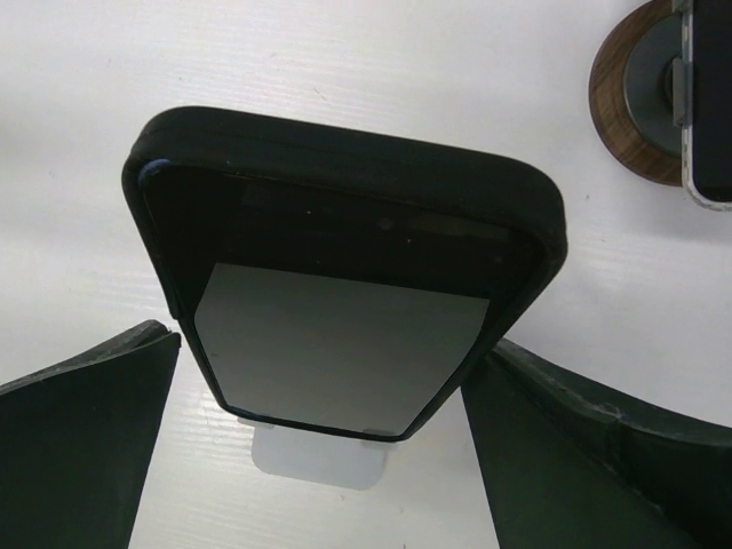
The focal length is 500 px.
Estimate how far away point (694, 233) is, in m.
0.242
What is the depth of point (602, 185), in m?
0.244
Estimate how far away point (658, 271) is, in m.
0.243
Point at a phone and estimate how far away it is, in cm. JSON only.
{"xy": [357, 251], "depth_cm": 8.5}
